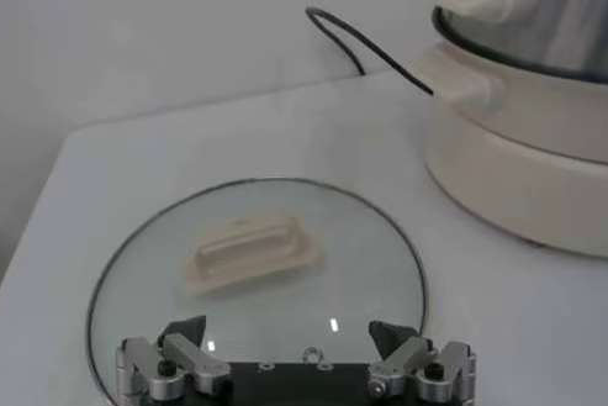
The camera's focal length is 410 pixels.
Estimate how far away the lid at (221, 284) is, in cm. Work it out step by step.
Real span ≈ 28.6 cm
Edges: (91, 305), (415, 254)
Apparent span = √((415 - 91)² + (305 - 254)²) = 328 px
Distance from the camera = focal length × real span / apparent span = 410 × 28.6 / 328 = 35.8 cm
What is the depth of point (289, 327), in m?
0.31
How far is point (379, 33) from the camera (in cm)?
58.5
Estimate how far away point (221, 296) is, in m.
0.34
